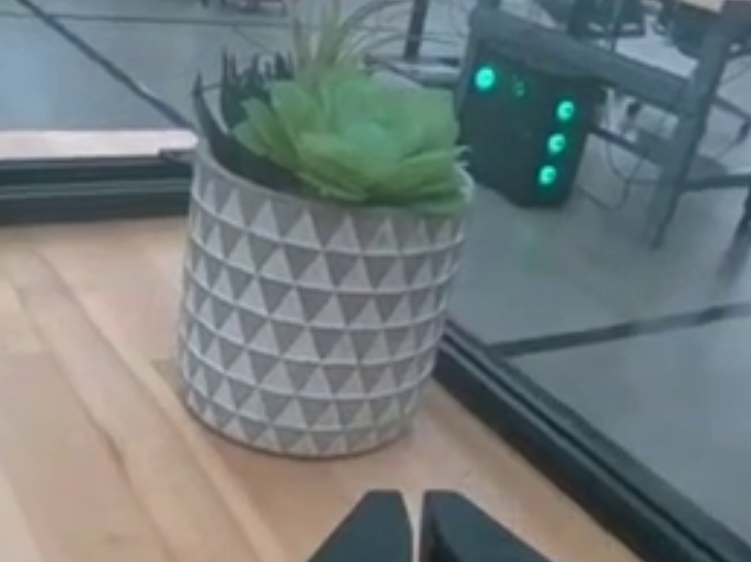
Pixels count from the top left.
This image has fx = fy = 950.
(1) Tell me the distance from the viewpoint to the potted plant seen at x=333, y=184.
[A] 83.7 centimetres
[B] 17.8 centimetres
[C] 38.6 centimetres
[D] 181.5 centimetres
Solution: C
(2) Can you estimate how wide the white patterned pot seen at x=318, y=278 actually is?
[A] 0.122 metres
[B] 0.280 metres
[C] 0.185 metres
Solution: A
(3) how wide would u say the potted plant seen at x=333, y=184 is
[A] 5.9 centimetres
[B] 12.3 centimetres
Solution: B
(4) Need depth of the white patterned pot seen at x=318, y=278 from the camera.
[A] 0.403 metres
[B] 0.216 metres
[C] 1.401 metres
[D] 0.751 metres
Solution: A
